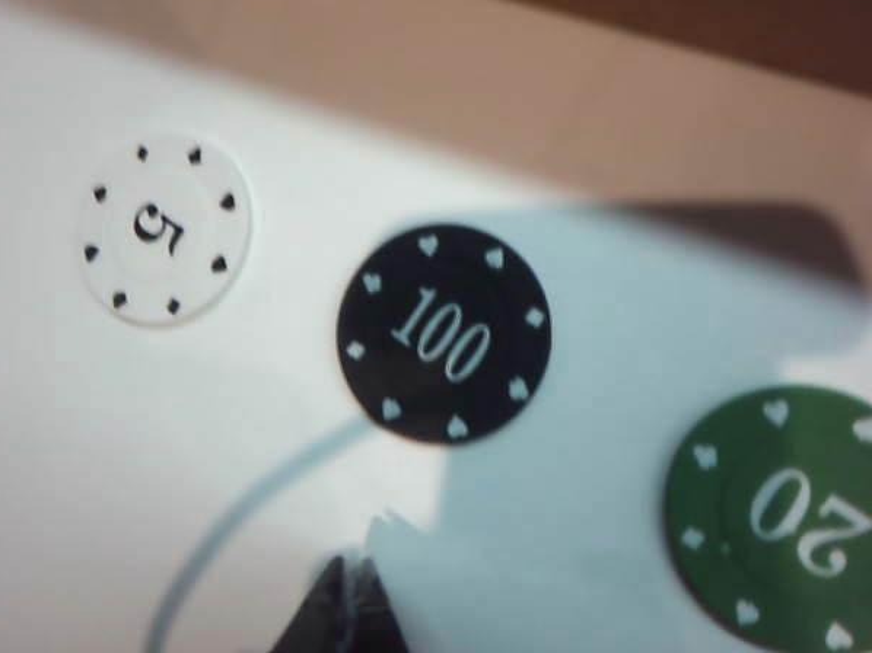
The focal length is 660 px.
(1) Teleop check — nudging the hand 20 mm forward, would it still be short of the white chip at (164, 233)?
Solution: yes
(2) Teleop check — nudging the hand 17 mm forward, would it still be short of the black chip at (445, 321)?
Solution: yes
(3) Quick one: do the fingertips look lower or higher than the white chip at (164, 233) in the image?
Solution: lower
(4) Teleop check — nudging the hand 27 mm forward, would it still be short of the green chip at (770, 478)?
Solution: no
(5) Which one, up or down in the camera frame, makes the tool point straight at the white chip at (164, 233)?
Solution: up
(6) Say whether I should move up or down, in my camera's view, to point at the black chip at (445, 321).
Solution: up
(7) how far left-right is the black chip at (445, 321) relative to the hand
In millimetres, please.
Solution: 14 mm to the right
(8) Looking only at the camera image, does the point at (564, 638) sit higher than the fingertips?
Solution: no
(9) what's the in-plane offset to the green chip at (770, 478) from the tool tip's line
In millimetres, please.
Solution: 63 mm to the right; 6 mm up
